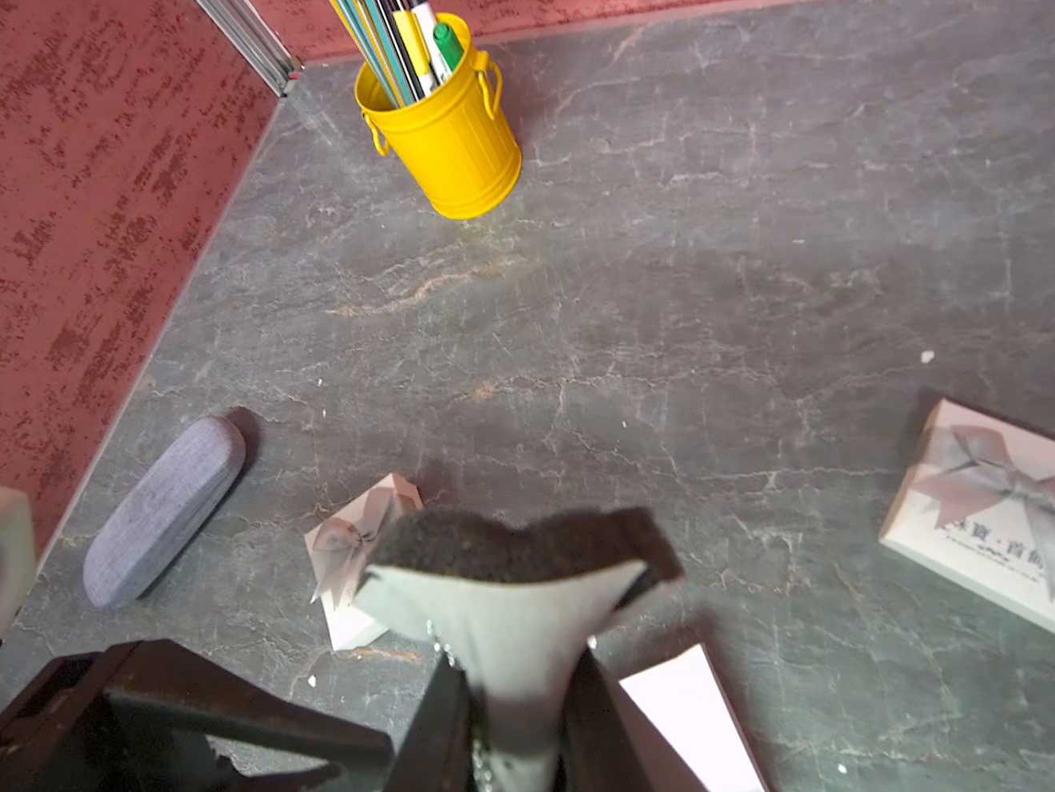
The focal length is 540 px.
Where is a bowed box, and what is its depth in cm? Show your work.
Pixel: (1005, 504)
Endpoints: (982, 595), (1042, 436)
Span in the image = √((1042 − 982)² + (595 − 436)²) = 170 px
Actual span ≈ 7.6 cm
Depth = focal length × actual span ÷ span in the image = 540 × 7.6 ÷ 170 = 24.1 cm
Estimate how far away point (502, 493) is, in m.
0.36
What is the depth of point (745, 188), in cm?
38.3
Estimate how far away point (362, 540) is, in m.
0.34
